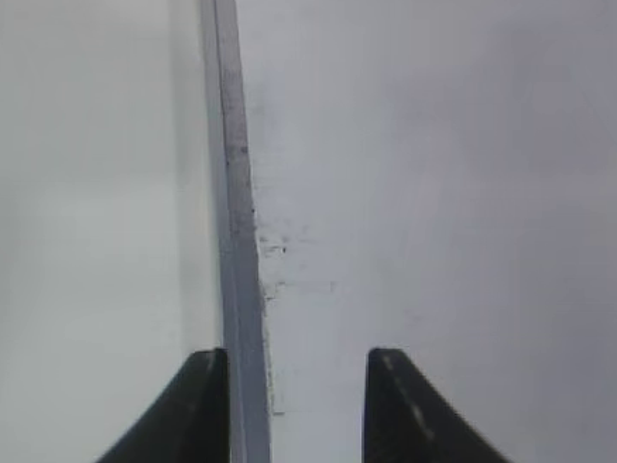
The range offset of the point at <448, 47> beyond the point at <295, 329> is 5.4 cm.
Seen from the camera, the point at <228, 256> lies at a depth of 29.4 cm.
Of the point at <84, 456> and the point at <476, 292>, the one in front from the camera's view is the point at <84, 456>.
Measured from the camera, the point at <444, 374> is 29.7 cm away.
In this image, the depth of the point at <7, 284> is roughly 27.9 cm.
